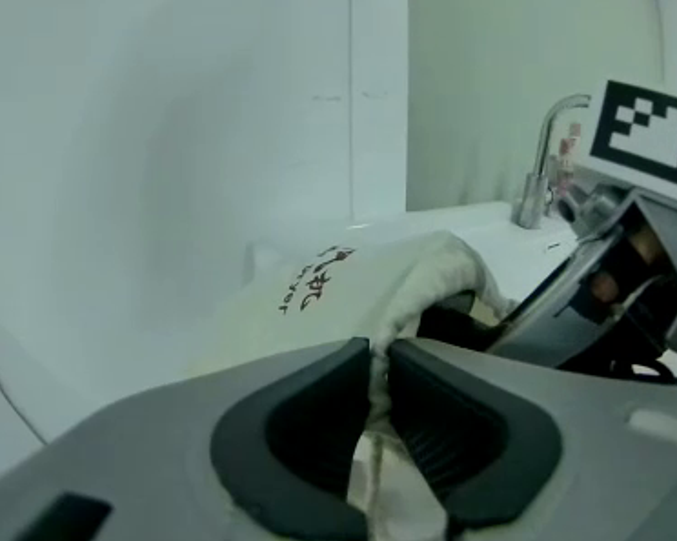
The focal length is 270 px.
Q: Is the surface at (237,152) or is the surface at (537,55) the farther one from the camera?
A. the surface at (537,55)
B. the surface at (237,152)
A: A. the surface at (537,55)
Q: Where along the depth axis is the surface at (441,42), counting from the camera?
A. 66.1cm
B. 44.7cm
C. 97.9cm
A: B. 44.7cm
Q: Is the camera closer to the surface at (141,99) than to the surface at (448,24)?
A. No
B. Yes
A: B. Yes
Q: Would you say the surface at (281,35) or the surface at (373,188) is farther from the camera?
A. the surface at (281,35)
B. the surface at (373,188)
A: B. the surface at (373,188)
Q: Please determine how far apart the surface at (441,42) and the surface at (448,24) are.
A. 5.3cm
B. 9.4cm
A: A. 5.3cm
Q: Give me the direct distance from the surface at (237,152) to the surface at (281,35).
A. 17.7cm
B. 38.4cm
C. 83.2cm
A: A. 17.7cm
